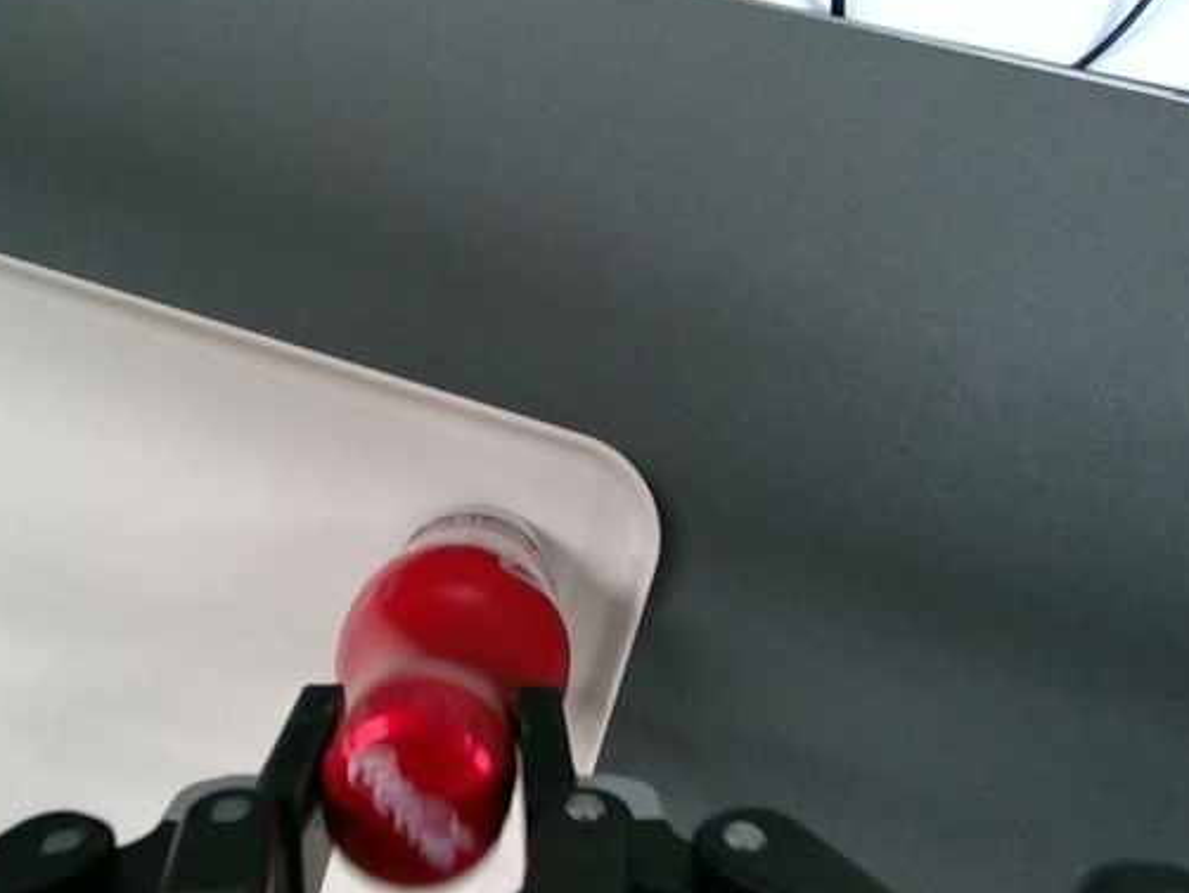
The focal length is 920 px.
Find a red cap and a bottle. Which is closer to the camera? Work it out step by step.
Red cap: at (420, 771), depth ≈ 12.8 cm
Bottle: at (451, 628), depth ≈ 18.6 cm
Comparison: 12.8 < 18.6
Closer to the camera: red cap
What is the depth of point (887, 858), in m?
0.296
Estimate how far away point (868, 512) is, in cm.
30.8
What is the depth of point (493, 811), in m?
0.129
